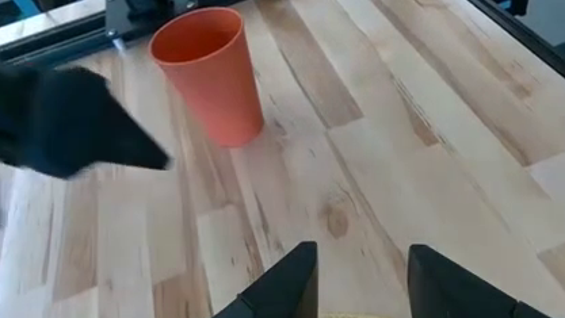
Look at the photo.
Quick one: depth of the cup at x=209, y=72, in centimetres?
37.1 centimeters.
Measure pixel x=56, y=110 to the cup at x=209, y=72, straight line. (Unit: centimetres)
14.0 centimeters.
Which is at a greater distance from the camera, pixel x=90, y=15 or pixel x=48, y=91?
Pixel x=90, y=15.
How far is pixel x=275, y=131 from me, looking through this camera, in centimetres?
44.7 centimeters.
So how far away from us is pixel x=312, y=202 in this picture, in centimetres?
37.5 centimeters.
